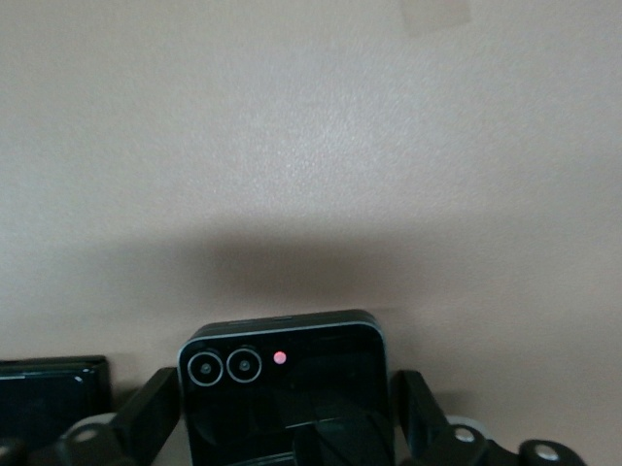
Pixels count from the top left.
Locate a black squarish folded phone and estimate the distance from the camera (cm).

x=283, y=364, 12.4 centimetres

